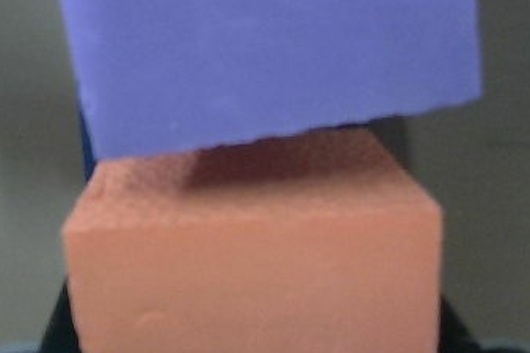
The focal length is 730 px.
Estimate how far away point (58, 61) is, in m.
0.168
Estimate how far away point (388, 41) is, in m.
0.103
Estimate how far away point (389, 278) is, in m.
0.110
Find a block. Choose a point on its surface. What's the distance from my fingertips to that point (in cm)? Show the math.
Where the fingertips would meet: at (247, 296), depth ~ 15.9 cm
Block: at (256, 281), depth ~ 11.1 cm
Forward = object depth - fingertip depth = 11.1 - 15.9 = -4.8 cm
Right of the fingertips ~ -0.2 cm
Down from the fingertips ~ -1.4 cm
Distance = sqrt(forward**2 + right**2 + down**2) = sqrt((-4.8)**2 + (-0.2)**2 + (-1.4)**2) = 5.0 cm
